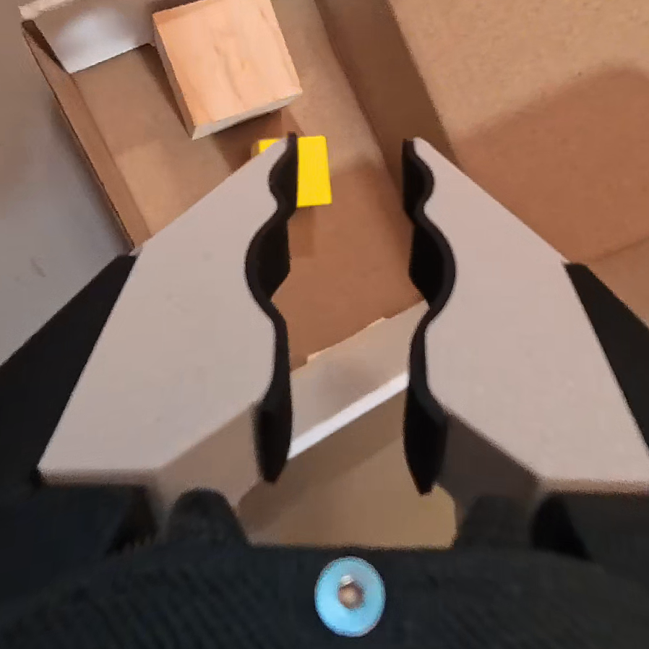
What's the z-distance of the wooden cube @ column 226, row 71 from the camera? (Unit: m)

About 0.180m.

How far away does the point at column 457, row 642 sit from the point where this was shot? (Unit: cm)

About 5.4cm.

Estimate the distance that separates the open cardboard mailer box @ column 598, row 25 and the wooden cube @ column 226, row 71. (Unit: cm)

About 12.6cm.

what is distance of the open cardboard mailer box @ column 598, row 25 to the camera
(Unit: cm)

About 17.3cm.

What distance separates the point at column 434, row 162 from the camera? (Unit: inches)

About 4.5in.

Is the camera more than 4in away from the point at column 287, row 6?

Yes.

